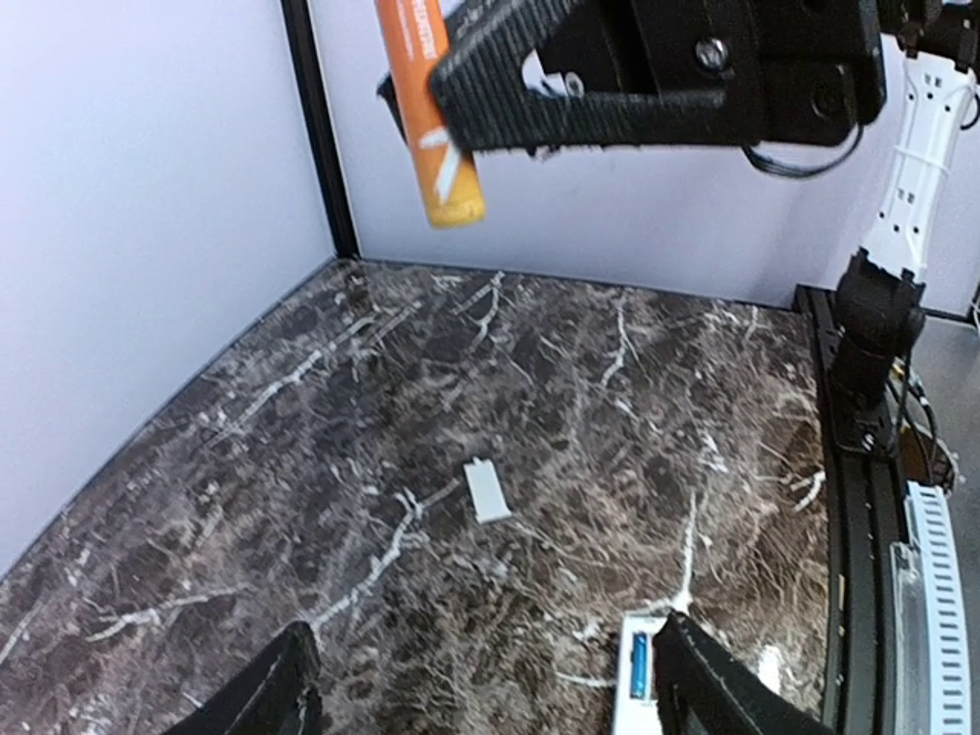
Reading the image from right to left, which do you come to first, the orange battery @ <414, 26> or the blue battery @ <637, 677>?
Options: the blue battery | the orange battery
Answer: the blue battery
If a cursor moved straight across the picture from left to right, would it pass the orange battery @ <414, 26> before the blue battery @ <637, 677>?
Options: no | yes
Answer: yes
